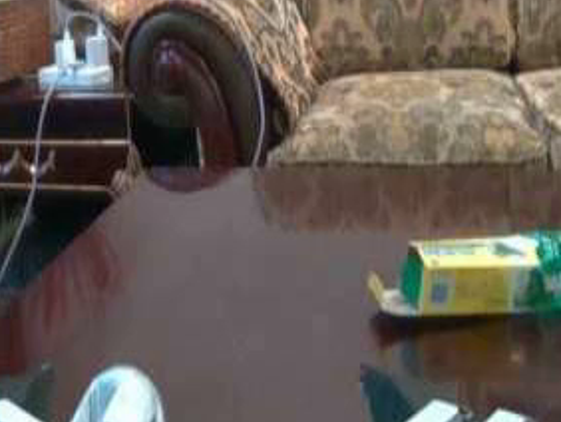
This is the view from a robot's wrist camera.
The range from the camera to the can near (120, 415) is 0.4 metres.
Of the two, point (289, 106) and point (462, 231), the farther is point (289, 106).
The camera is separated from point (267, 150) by 1.4 metres.
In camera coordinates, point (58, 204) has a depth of 1.6 metres.
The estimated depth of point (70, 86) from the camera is 1.6 metres.
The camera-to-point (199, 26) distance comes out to 1.4 metres.
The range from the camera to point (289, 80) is 1.5 metres.
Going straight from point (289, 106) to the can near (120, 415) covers 1.1 metres.
